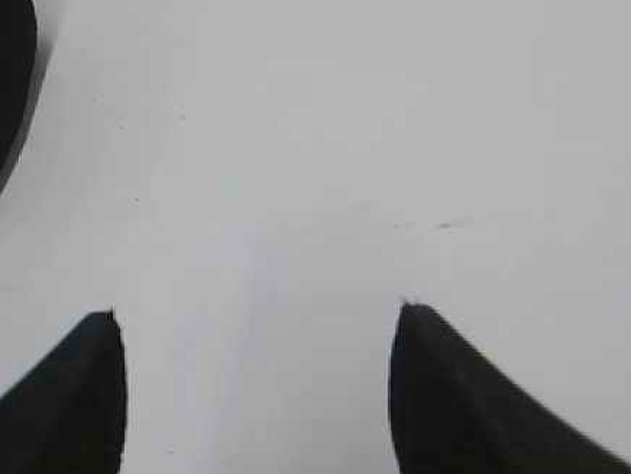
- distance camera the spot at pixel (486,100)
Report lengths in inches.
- 17.8 inches
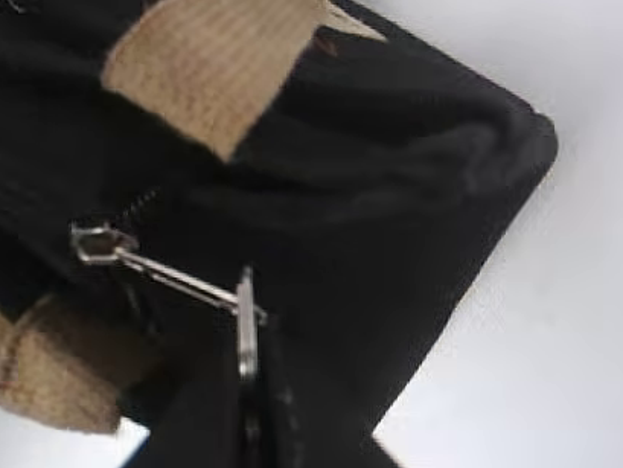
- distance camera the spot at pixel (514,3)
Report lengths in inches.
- 11.0 inches
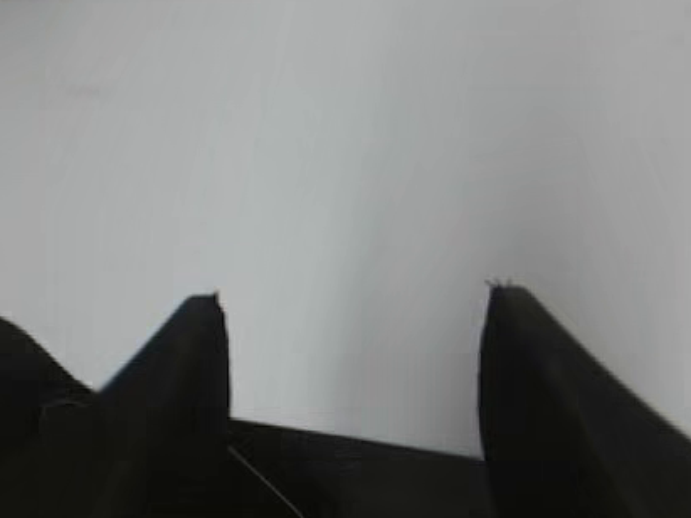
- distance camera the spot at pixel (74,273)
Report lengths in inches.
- 12.3 inches
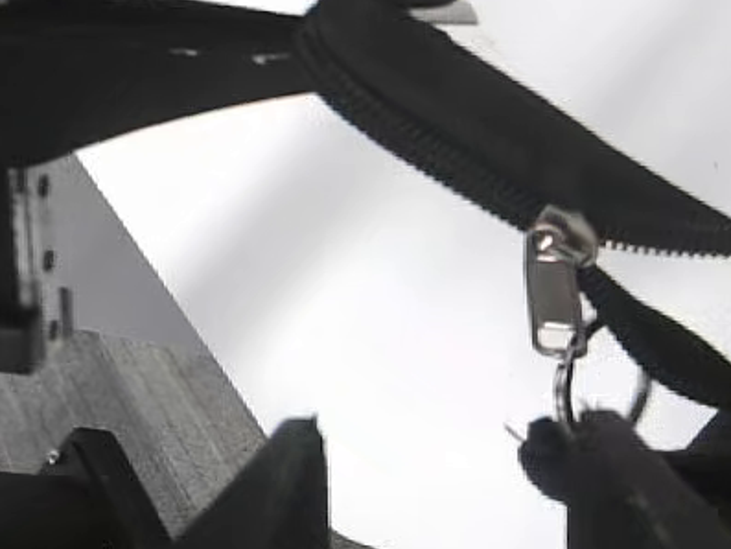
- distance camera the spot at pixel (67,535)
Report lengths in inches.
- 18.3 inches
